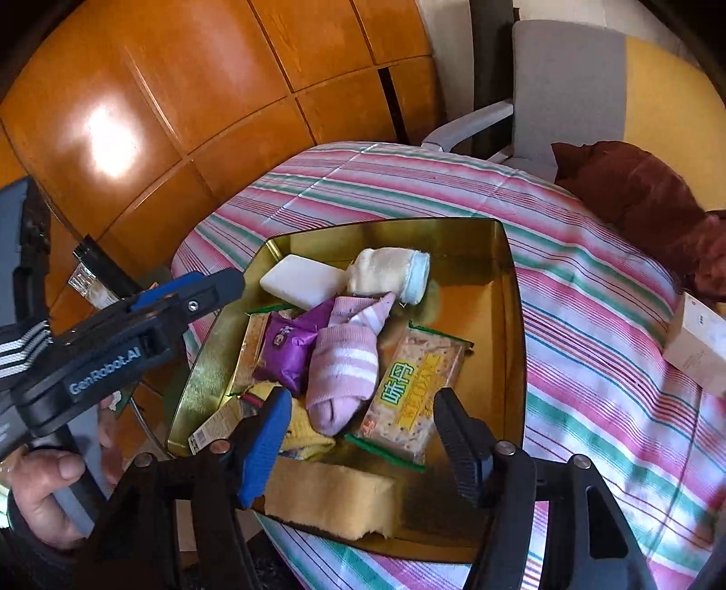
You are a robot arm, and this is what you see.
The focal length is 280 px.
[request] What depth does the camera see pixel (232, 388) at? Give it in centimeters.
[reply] 25.0 cm
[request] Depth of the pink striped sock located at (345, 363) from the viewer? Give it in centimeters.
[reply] 19.8 cm
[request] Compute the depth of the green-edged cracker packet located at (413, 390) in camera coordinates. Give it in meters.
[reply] 0.189 m
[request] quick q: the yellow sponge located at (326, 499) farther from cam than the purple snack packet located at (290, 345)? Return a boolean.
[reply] False
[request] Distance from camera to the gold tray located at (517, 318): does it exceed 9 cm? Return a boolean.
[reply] True
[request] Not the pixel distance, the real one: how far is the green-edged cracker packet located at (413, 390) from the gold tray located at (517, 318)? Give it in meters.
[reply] 0.091 m
